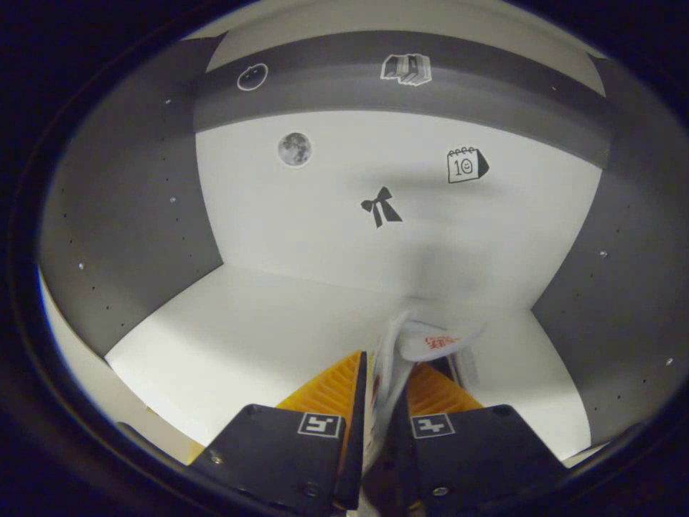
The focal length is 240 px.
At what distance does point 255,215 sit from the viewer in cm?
26.7

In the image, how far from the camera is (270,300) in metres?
0.272

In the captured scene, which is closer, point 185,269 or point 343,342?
point 343,342

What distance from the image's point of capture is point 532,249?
0.192 m

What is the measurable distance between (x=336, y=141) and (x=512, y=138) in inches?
6.49

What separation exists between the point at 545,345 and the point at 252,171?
42.1 centimetres

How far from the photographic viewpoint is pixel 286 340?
211 millimetres

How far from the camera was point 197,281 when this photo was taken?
287mm

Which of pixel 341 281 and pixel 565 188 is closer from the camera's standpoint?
pixel 565 188

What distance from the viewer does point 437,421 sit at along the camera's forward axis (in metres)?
0.057

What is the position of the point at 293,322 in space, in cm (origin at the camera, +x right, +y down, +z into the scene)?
(-5.8, 7.9, 23.8)

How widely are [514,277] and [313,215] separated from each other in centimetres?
25.3

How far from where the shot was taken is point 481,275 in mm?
232

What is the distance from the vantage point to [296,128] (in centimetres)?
18.9

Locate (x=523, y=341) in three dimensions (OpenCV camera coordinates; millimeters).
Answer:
(209, 113, 193)

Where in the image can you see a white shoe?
(413, 352)

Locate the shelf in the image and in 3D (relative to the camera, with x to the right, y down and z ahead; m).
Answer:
[240,323], at (-0.119, 0.080, 0.229)

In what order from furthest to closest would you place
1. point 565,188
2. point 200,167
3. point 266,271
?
point 266,271 → point 200,167 → point 565,188
